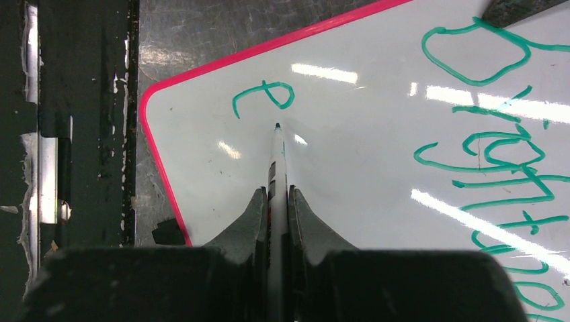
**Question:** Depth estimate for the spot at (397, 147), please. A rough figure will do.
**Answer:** Approximately 18 cm

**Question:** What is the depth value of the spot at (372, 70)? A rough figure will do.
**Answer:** Approximately 17 cm

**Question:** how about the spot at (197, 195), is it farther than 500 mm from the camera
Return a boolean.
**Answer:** False

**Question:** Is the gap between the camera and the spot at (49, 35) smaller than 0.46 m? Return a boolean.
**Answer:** True

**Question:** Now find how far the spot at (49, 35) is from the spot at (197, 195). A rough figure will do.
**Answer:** Approximately 17 cm

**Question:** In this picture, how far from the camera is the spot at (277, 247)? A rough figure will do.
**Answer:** Approximately 9 cm

